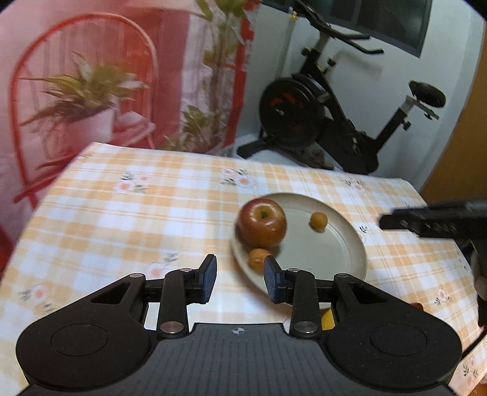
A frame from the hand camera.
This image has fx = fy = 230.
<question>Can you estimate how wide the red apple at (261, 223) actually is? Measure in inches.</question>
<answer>Roughly 2.4 inches.</answer>
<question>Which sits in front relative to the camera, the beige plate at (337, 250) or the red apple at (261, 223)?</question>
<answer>Looks like the red apple.</answer>
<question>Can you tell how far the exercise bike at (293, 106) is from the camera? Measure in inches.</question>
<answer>The depth is 49.6 inches.</answer>
